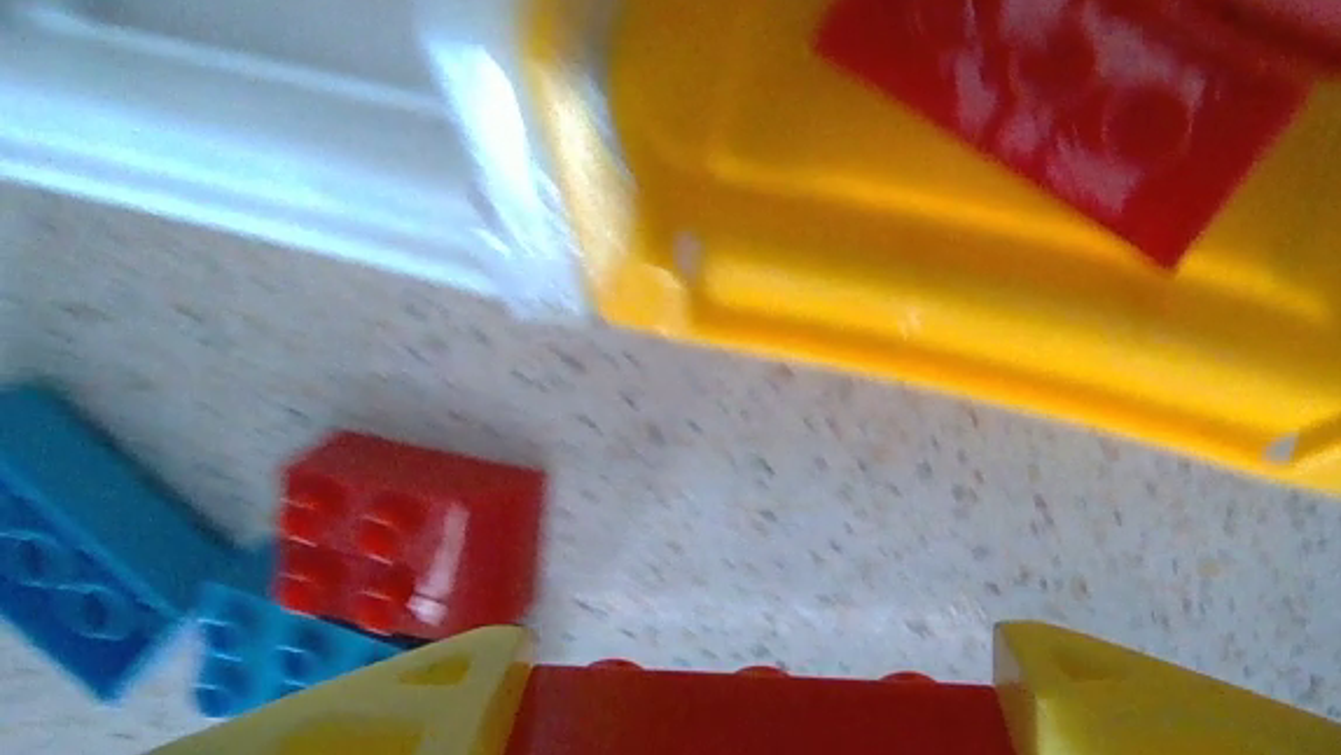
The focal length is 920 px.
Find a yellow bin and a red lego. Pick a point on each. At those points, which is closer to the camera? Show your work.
Yellow bin: at (765, 209), depth ≈ 13.9 cm
Red lego: at (412, 541), depth ≈ 17.2 cm
Comparison: 13.9 < 17.2
Closer to the camera: yellow bin
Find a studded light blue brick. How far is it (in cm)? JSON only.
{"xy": [106, 557], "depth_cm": 17.9}
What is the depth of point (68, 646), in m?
0.188
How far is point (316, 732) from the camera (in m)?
0.070
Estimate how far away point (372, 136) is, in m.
0.144
